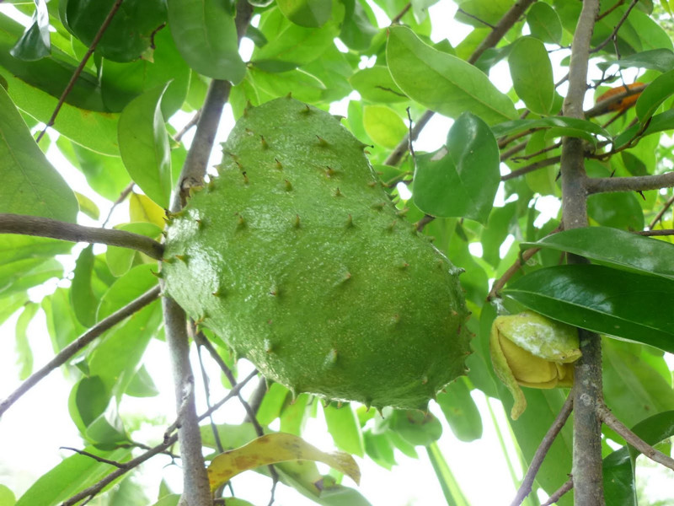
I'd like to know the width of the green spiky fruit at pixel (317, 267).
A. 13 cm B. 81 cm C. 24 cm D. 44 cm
A
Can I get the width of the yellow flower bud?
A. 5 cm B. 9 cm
A
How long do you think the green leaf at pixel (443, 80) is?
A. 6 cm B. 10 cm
B
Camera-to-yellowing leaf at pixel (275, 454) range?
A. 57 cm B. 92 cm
A
